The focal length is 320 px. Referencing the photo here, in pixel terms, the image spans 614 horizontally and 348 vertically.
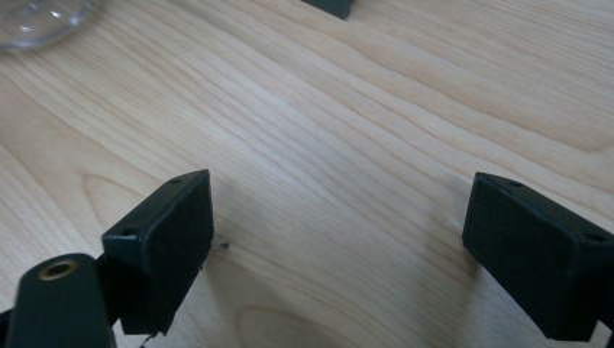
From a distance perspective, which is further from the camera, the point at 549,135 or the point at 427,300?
the point at 549,135

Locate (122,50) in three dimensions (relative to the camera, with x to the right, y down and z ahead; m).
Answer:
(-0.085, -0.057, 0.145)

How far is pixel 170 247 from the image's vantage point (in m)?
0.068

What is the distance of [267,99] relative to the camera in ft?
0.426

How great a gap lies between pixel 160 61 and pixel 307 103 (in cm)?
7.1

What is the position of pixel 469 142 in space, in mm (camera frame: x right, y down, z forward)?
(62, -12, 118)

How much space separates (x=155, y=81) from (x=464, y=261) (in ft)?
0.453

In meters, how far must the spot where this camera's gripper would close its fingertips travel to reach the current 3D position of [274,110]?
0.041

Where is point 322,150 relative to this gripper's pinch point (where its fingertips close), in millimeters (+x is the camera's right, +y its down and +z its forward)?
(-3, -15, 6)

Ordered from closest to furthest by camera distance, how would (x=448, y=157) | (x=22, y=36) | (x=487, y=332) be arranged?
(x=487, y=332) → (x=448, y=157) → (x=22, y=36)

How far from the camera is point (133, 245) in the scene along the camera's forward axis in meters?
0.059

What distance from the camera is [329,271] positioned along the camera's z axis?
98 millimetres

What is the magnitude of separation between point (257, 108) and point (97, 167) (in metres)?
0.064

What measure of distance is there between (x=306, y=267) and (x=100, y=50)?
0.138m

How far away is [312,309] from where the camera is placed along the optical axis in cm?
9.3

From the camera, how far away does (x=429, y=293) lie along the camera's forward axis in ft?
0.310

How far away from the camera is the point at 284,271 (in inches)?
3.87

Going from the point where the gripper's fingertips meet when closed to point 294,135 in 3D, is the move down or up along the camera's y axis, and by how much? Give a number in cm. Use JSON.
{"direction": "up", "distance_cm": 2.1}

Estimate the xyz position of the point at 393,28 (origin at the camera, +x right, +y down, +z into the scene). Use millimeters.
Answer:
(41, -69, 149)

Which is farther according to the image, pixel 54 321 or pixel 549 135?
pixel 549 135

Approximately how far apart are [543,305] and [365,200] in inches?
2.18

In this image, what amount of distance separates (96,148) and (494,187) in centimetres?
13.5

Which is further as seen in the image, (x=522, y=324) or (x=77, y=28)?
(x=77, y=28)

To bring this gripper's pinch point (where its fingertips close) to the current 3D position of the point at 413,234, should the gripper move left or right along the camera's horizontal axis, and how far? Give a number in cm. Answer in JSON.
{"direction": "right", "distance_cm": 2.6}

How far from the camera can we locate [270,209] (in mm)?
108

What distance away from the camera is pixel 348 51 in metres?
0.142

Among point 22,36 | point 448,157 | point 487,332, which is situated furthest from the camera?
point 22,36
